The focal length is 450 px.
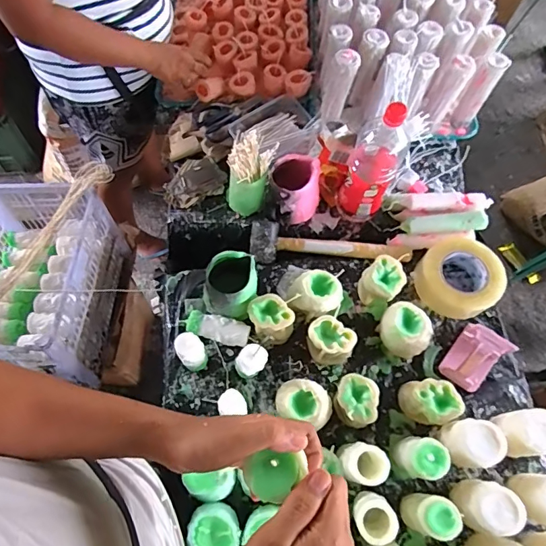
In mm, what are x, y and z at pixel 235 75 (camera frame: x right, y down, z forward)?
(-80, -406, 929)

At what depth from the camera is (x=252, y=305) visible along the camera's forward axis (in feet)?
2.319

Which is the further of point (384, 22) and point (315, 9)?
point (315, 9)

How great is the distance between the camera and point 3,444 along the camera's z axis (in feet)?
1.169

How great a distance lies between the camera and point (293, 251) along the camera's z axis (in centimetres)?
82.7

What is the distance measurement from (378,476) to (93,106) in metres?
0.857

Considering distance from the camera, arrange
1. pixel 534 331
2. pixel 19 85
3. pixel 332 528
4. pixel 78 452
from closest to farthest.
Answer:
pixel 332 528 → pixel 78 452 → pixel 19 85 → pixel 534 331

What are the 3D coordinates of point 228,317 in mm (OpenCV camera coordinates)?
(-77, 76, 747)

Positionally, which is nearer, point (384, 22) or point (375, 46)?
point (375, 46)

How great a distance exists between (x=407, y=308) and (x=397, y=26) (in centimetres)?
53.2

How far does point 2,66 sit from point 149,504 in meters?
1.250

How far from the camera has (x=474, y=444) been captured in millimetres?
632

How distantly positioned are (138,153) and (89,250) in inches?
11.40

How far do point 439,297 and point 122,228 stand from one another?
75.3 cm

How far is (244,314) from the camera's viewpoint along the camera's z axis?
2.485ft

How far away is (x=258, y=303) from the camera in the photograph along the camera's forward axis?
711mm

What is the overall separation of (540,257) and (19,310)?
1488 mm

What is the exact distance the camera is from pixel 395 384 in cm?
75.6

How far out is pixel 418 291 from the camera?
2.639 feet

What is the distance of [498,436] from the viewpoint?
0.623 metres

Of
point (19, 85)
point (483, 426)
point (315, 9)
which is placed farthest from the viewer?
point (19, 85)

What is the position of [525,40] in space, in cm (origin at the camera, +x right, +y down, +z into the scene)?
(112.1, -104.3, 215.1)

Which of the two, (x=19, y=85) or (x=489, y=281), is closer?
(x=489, y=281)
